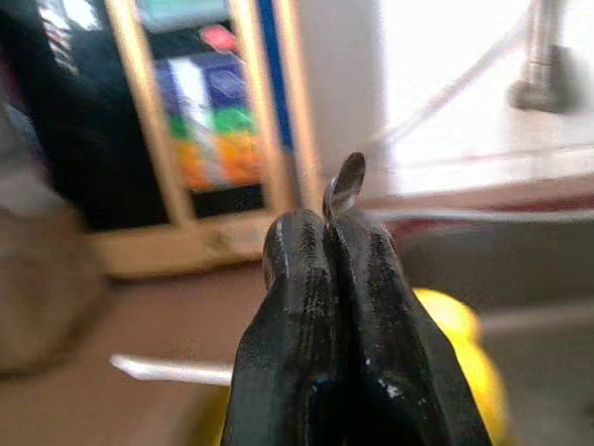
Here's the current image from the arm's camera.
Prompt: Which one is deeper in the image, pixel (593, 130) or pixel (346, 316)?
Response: Pixel (593, 130) is the more distant one.

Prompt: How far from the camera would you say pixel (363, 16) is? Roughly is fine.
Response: The depth is 46 cm.

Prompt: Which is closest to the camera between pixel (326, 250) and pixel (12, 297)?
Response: Pretty sure it's pixel (326, 250).

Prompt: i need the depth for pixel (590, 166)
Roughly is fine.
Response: 52 cm or so.

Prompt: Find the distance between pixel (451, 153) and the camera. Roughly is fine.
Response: 52 cm or so.

